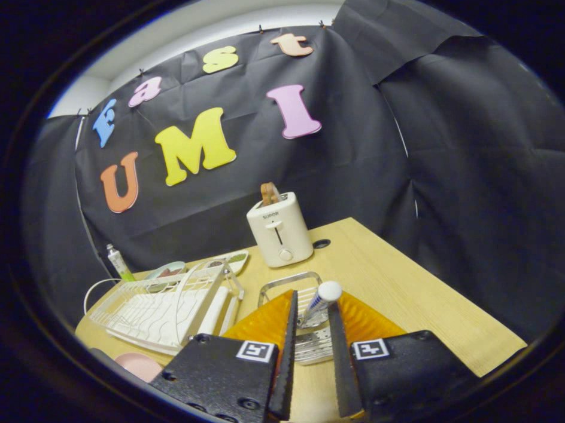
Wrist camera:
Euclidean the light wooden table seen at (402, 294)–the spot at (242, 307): 285 millimeters
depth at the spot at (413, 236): 783 millimeters
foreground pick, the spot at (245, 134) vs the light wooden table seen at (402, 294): the light wooden table seen at (402, 294)
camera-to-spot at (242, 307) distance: 323 millimeters
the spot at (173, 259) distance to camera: 764 millimeters
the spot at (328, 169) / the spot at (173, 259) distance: 818 millimeters
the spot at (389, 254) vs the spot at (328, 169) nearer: the spot at (389, 254)
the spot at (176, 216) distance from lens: 734 millimeters
